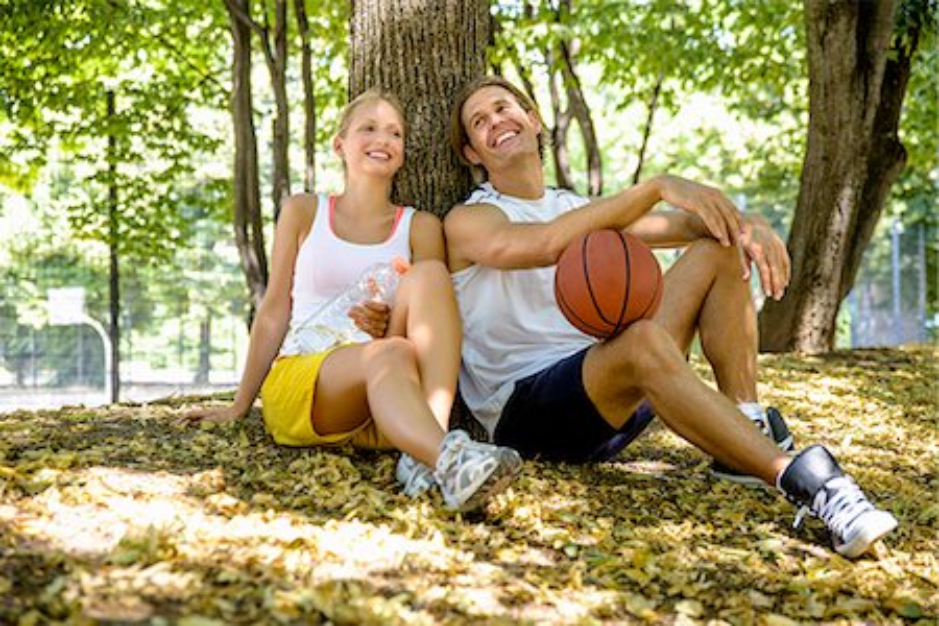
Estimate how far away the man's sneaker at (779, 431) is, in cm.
416.4
